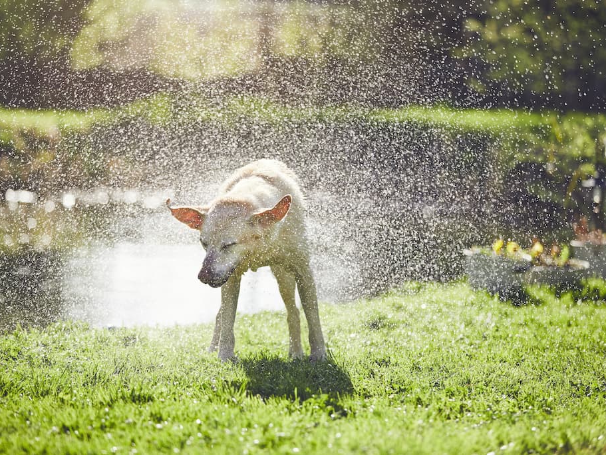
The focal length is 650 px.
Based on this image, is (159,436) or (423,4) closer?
(159,436)

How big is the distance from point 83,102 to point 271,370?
1353 centimetres

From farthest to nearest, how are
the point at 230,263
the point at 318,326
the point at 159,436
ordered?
the point at 318,326 → the point at 230,263 → the point at 159,436

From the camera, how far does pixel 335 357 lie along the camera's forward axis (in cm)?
547

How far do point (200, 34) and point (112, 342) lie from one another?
13339 millimetres

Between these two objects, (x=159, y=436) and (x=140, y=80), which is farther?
(x=140, y=80)

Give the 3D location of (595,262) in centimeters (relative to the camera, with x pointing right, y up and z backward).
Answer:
(430, -51, -947)

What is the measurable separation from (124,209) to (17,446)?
10.9 metres

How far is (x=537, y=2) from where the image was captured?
1715cm

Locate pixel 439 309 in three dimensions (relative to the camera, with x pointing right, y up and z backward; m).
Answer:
(1.65, -0.99, -7.81)

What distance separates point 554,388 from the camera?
5003 millimetres

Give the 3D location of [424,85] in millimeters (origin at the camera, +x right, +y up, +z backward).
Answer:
(3266, 3801, -17388)

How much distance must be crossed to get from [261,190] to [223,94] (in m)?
11.9

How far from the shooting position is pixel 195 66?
58.0 ft

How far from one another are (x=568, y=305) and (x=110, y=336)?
5.44 meters

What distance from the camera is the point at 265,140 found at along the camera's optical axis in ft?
46.3

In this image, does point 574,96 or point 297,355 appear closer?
point 297,355

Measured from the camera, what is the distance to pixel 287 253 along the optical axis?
16.7 feet

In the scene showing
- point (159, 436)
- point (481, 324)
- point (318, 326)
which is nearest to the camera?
point (159, 436)

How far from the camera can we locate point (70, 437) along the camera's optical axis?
12.4ft

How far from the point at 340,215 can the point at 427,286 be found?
447cm

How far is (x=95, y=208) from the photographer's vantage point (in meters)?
13.5

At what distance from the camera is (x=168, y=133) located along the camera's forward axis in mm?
15170
